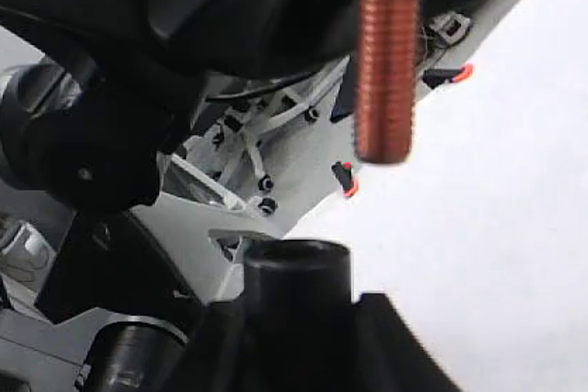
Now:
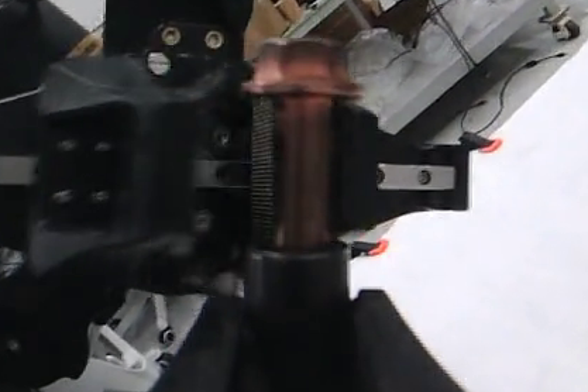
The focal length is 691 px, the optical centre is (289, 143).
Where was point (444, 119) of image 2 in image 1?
out of view
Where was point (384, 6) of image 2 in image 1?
out of view
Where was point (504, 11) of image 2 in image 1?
out of view
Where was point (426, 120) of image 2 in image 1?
out of view
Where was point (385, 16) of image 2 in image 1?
out of view
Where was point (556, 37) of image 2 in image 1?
out of view
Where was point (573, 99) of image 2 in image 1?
out of view
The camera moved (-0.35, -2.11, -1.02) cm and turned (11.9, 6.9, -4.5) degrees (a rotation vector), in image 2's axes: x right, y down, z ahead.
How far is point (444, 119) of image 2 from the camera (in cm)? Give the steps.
Match in image 1: out of view, so can't triangulate
Estimated depth ≈ 269.7 cm
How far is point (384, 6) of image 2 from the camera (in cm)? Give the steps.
Match in image 1: out of view, so can't triangulate
Estimated depth ≈ 306.5 cm
